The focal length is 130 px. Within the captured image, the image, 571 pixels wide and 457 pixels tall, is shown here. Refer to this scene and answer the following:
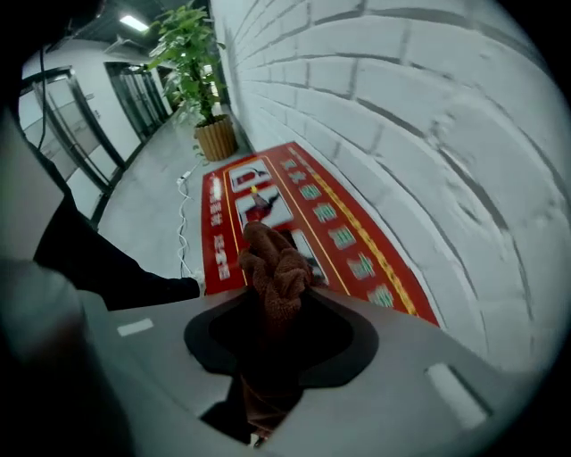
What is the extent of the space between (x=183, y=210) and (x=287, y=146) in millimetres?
1069

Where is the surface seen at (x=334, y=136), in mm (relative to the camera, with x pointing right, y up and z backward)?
(85, 157, -202)

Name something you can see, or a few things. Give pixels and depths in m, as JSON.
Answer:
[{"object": "bunched brown cloth", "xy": [275, 263], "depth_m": 0.102}]

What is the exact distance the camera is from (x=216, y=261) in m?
0.128

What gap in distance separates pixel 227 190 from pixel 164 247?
99.3 centimetres

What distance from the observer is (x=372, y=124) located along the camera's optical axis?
0.419ft

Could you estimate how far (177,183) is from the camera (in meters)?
1.106

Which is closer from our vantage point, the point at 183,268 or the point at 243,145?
the point at 183,268

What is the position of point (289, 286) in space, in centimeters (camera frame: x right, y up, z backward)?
(0.3, -4.2, -9.0)

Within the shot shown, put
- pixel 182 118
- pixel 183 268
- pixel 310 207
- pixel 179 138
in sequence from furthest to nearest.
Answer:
pixel 179 138
pixel 182 118
pixel 183 268
pixel 310 207

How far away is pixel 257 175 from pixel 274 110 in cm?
37.8

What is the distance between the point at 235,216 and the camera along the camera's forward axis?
0.507 ft

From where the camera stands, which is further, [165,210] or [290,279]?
[165,210]

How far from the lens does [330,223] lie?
132mm

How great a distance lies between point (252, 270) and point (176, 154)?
226.3 centimetres

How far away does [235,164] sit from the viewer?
0.704ft

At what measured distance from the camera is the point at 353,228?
0.126 m

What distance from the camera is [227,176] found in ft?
0.659
